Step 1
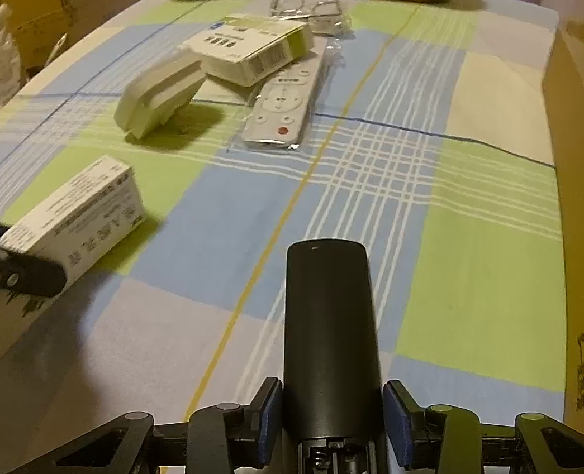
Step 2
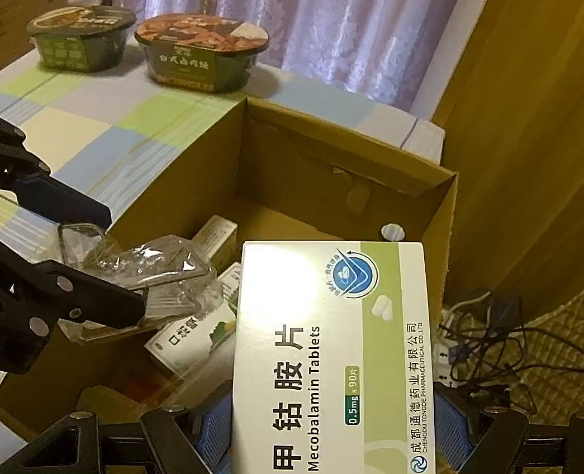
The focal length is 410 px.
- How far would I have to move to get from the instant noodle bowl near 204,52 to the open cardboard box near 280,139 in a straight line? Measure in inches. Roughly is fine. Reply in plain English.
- From the instant noodle bowl near 204,52 to the open cardboard box near 280,139 it is 10 in.
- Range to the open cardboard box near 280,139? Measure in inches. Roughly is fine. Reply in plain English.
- The estimated depth of the open cardboard box near 280,139 from the camera is 16 in.
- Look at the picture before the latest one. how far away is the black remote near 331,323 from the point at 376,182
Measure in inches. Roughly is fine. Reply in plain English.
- The vector from the point at 376,182 to the black remote near 331,323 has a length of 5 in.
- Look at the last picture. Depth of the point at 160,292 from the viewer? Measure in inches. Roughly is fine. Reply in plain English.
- Along the camera's viewing axis, the point at 160,292 is 7 in out.
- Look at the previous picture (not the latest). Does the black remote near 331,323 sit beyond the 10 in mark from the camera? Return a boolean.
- false
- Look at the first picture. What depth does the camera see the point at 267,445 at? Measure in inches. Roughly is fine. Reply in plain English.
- The distance from the camera to the point at 267,445 is 4 in.
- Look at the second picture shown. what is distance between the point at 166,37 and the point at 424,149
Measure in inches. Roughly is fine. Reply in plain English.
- As the crow flies, the point at 166,37 to the point at 424,149 is 17 in.
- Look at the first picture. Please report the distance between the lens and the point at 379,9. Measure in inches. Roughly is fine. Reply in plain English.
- The z-distance from the camera to the point at 379,9 is 18 in.
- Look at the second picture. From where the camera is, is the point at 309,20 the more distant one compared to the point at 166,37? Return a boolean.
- true
